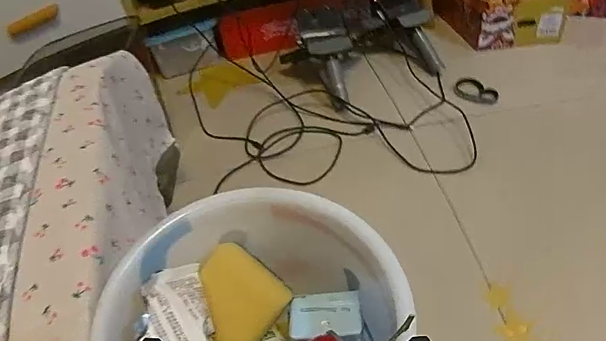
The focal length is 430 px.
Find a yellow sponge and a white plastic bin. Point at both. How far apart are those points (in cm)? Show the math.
Yellow sponge: pixel (243, 293), depth ≈ 28.1 cm
White plastic bin: pixel (309, 240), depth ≈ 29.3 cm
Difference across the image ≈ 5.7 cm
Depth difference = 29.3 − 28.1 = 1.2 cm
Straight-line distance = √(difference across the image² + depth difference²) = √(5.7² + 1.2²) = 5.8 cm
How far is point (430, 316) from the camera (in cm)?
53.0
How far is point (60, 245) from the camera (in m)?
0.279
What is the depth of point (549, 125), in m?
0.692
